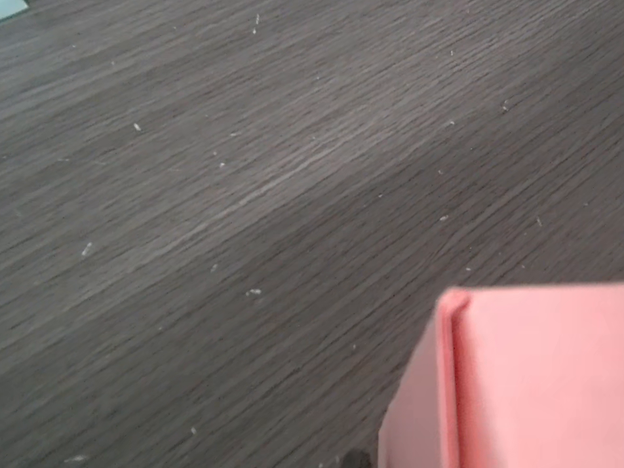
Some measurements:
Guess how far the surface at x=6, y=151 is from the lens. 0.171 metres
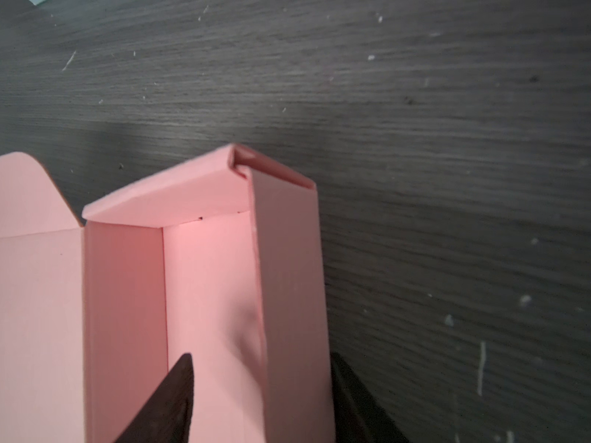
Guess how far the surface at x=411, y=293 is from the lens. 0.098 metres
